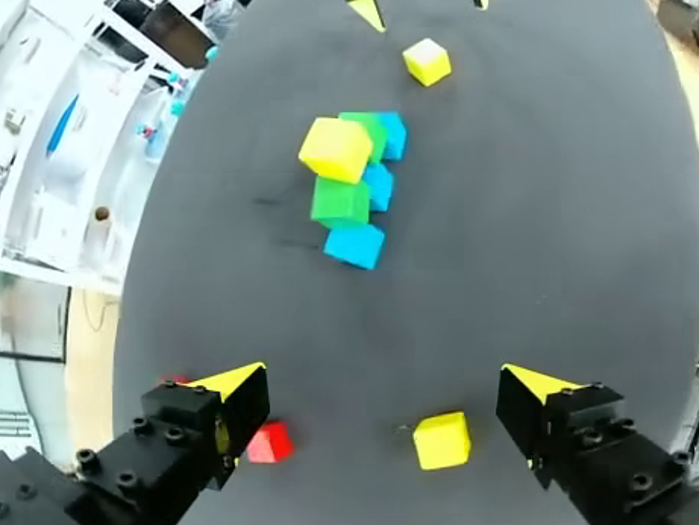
[request] Which is nearest the camera out of the spot at pixel <338, 504> and the spot at pixel <164, 349>?
[reply] The spot at pixel <338, 504> is closer to the camera.
[request] Tell me the distance from the viewpoint to the spot at pixel <167, 88>. Give it in inches.
[reply] The depth is 51.5 inches.
[request] Give me the depth of the spot at pixel <373, 255>. Give it in inches.
[reply] 9.6 inches from the camera.
[request] So how far away from us is the red cube at <269, 443> in this picture in inches?
[reply] About 9.0 inches.
[request] Using depth, how far is the spot at pixel <338, 504> from the red cube at <269, 443> in inches?
[reply] Best guess: 3.3 inches.
[request] Assess if the spot at pixel <229, 486> is at a larger distance from the camera than the spot at pixel <537, 58>. Reply YES or NO.
[reply] YES.
[request] distance the spot at pixel <164, 349> and the spot at pixel <244, 487>
Give it in inches.
[reply] I get 7.5 inches.
